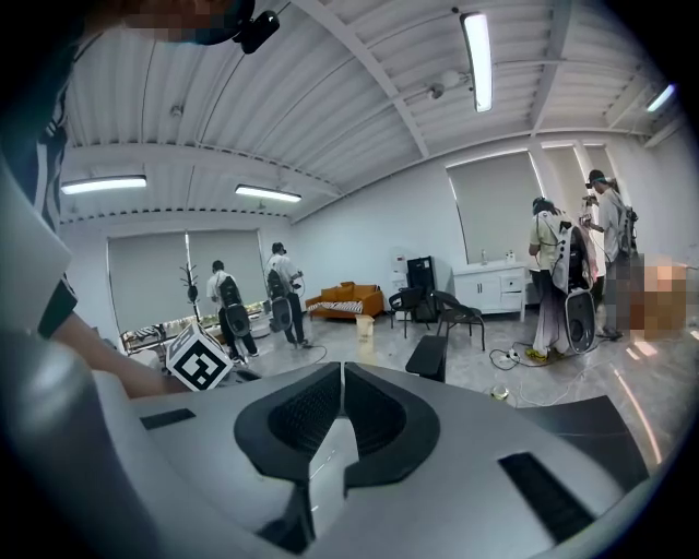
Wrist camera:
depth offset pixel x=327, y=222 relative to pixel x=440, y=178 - 1.40 meters
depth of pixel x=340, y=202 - 3.44 meters
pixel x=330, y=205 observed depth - 3.60 meters
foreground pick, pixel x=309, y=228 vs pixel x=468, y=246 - pixel x=468, y=246
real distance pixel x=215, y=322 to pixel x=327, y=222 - 3.35 meters
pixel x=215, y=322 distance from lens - 2.91 meters
